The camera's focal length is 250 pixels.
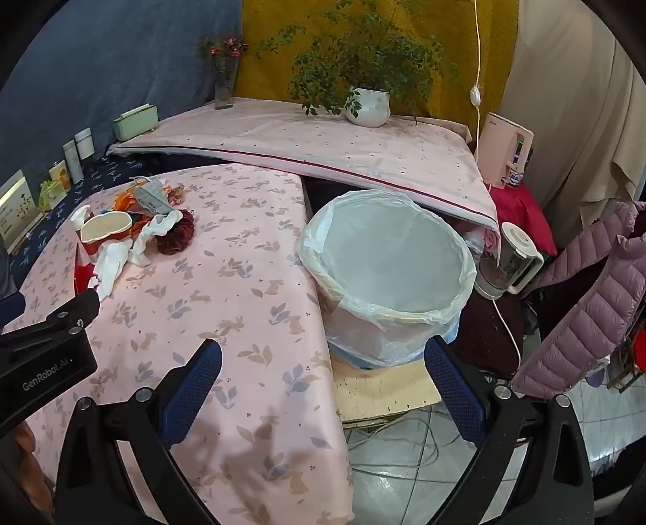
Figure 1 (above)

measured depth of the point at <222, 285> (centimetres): 28.4
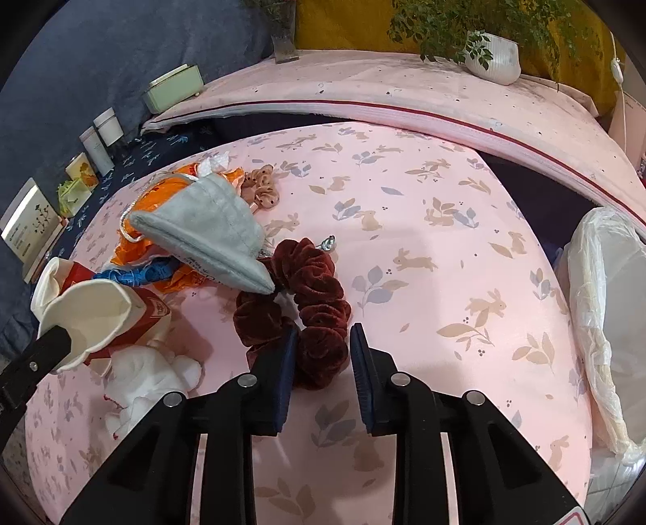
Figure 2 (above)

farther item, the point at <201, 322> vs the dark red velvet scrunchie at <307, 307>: point at <201, 322>
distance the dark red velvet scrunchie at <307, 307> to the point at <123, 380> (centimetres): 11.2
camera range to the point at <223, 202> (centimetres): 13.9
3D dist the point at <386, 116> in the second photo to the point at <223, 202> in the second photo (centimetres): 24.9
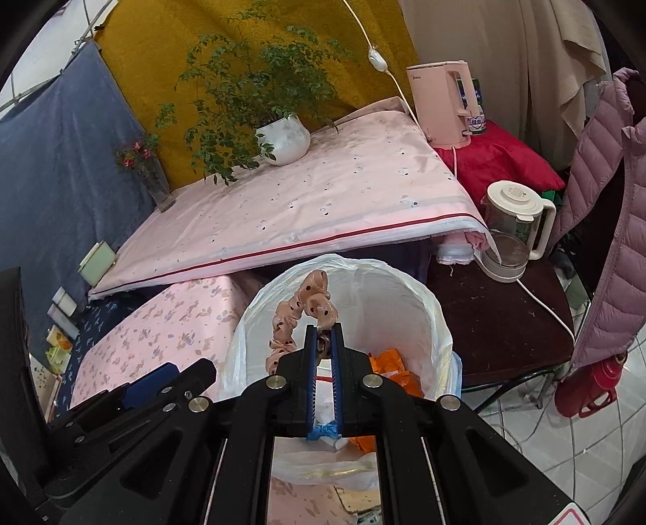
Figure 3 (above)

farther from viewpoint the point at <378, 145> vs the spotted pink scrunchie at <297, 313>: point at <378, 145>
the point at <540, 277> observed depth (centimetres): 45.7
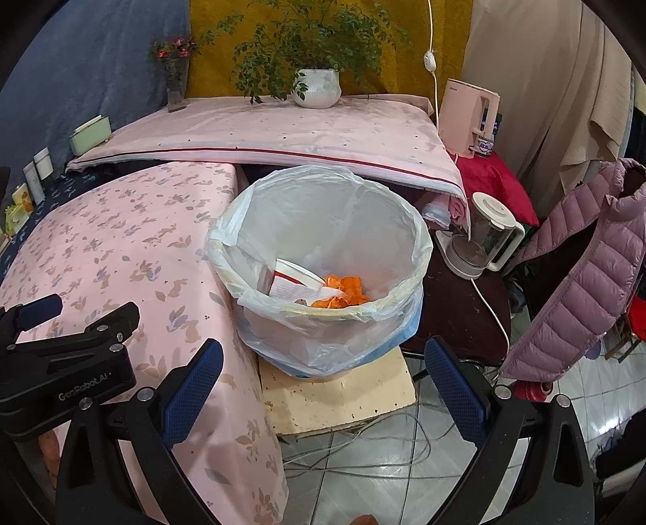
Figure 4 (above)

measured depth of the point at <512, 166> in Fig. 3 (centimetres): 47.0
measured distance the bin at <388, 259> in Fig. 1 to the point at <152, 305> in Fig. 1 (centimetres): 41.4
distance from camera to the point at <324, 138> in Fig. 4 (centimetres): 43.7
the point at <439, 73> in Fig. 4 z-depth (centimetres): 59.8
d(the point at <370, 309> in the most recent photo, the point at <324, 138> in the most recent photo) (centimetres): 37.7
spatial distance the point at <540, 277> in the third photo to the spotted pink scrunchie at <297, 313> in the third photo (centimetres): 63.9
